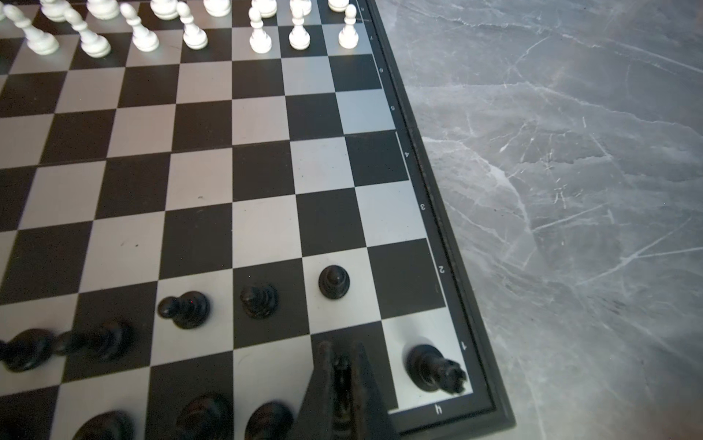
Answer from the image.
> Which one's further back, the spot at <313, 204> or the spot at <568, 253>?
The spot at <568, 253>
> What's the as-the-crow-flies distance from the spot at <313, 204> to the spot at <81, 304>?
12.0 centimetres
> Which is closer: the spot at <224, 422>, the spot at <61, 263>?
The spot at <224, 422>
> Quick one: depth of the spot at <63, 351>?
9.2 centimetres
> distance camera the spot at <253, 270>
12.8 centimetres
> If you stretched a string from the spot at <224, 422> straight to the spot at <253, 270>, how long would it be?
5.9 centimetres
